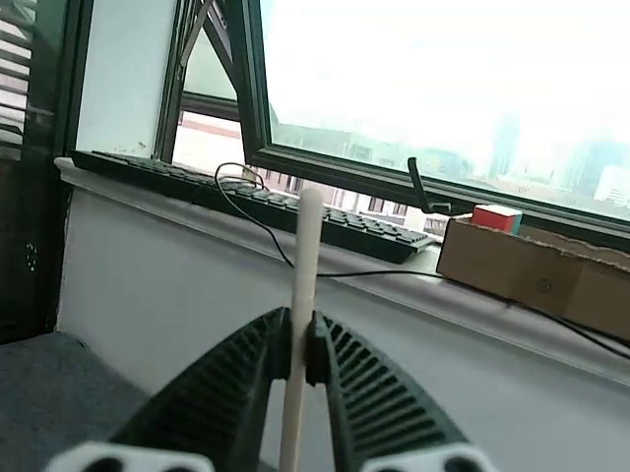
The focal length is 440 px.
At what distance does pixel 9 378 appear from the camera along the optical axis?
54.9 cm

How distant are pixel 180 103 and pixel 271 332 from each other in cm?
73.9

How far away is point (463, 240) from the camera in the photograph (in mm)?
362

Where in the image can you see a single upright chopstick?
(306, 266)

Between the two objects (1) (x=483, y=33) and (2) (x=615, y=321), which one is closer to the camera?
(2) (x=615, y=321)

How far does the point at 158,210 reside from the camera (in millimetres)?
523

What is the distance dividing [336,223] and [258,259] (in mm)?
114

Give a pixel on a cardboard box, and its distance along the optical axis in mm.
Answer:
(532, 266), 336 mm

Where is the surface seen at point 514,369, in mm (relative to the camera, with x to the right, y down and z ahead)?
(158, 112, 375)

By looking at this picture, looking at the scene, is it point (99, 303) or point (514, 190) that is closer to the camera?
point (99, 303)

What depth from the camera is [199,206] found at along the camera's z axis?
487 millimetres

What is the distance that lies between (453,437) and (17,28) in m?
0.69

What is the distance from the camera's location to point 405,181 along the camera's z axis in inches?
30.07

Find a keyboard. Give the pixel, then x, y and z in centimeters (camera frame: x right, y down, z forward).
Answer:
(247,202), at (-8.0, -3.5, 45.0)

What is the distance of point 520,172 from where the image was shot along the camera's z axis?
69.4 centimetres

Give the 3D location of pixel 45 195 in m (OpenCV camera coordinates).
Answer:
(-0.394, -0.058, 0.625)

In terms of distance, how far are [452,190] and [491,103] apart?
0.14m

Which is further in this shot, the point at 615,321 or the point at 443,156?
the point at 443,156

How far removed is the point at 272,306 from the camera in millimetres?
489

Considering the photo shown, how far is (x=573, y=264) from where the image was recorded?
31.9 centimetres
